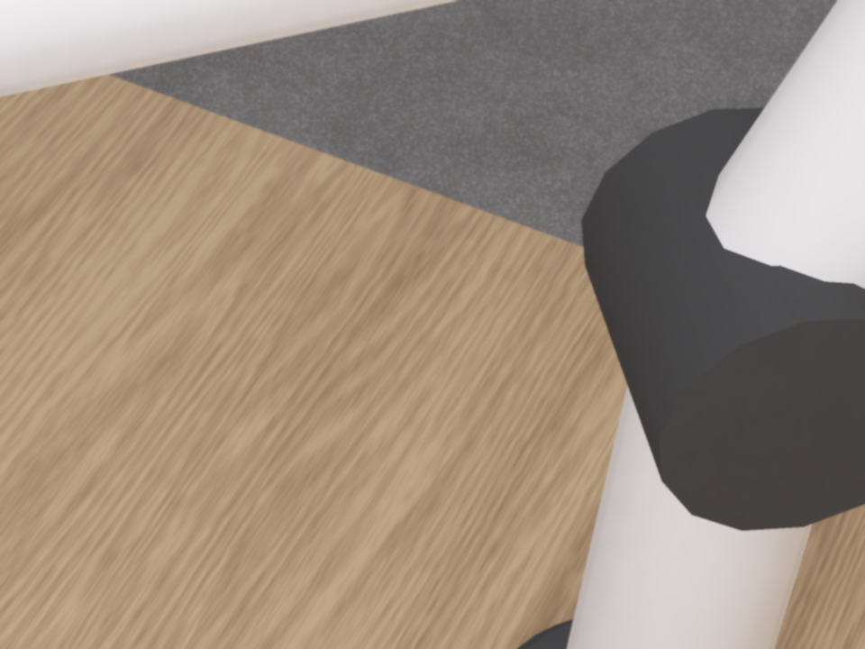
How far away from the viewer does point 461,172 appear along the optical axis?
6.628ft

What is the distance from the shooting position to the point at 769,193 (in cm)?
62.9

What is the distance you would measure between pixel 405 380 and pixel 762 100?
1.253m

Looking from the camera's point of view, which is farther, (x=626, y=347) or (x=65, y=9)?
(x=626, y=347)

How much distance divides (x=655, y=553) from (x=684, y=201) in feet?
0.317

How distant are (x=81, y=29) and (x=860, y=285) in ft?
0.657

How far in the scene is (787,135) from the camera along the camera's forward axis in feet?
2.051

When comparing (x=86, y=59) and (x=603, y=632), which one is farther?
(x=603, y=632)

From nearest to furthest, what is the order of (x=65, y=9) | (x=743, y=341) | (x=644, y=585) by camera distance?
1. (x=65, y=9)
2. (x=743, y=341)
3. (x=644, y=585)

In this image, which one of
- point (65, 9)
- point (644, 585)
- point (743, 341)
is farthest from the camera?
point (644, 585)

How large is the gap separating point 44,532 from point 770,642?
244 millimetres

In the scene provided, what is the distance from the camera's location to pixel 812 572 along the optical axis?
87.6cm

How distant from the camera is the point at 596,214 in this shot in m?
0.680

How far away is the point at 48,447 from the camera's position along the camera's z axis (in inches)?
34.53

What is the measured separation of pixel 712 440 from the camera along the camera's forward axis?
0.639 meters

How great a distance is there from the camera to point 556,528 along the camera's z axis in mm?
877

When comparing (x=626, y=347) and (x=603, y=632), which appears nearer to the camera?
(x=626, y=347)

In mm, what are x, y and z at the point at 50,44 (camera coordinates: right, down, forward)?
(-74, -54, 531)

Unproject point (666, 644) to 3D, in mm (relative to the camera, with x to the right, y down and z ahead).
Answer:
(61, 83, 713)

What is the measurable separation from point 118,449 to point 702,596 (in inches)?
9.87

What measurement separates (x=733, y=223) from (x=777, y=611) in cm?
12.7

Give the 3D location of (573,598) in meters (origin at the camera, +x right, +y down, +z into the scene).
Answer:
(0.044, 0.086, 0.856)

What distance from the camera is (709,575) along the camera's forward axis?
69.3 centimetres
